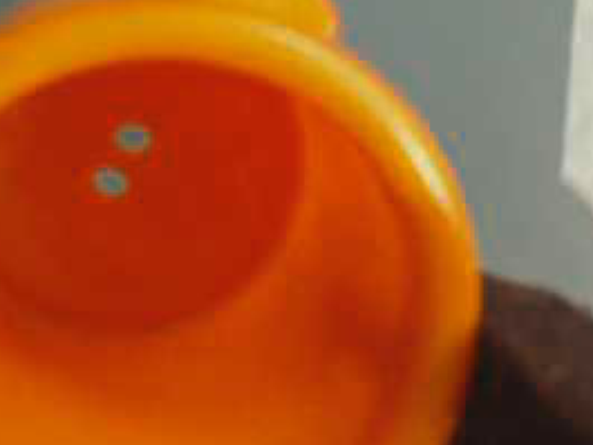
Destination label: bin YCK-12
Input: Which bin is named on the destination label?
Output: Bin YCK-12
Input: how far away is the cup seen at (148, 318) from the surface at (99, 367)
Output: About 1.1 centimetres
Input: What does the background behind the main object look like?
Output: It is mostly plain grey, with a dark patch at the lower right and a pale patch at the upper right edge.
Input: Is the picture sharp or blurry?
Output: The picture is blurry and low in detail, with a bright highlight on the rim.
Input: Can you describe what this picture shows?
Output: It is a close-up look into a round, orange, cup-like object with two small greyish spots showing inside it, against a grey background.
